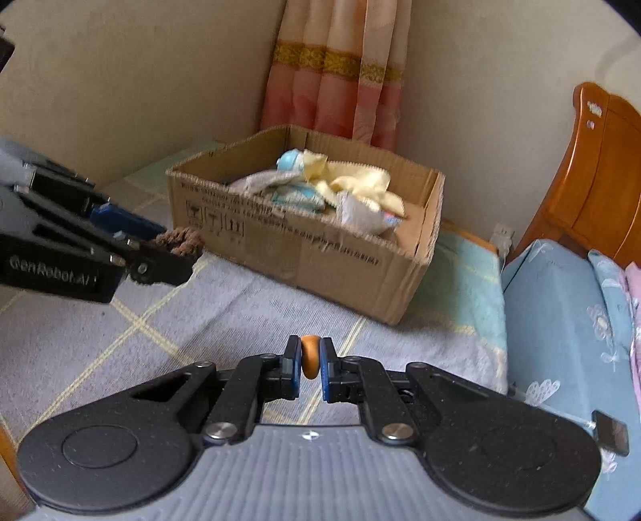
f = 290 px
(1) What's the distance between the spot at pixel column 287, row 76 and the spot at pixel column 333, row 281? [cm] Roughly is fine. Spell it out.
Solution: Sixty-three centimetres
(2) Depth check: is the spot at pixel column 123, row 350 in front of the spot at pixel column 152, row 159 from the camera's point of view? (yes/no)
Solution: Yes
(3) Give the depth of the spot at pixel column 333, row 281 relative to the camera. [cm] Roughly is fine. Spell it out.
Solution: Twenty-five centimetres
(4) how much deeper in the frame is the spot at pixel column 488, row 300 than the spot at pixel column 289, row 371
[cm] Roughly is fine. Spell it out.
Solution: Twenty-one centimetres
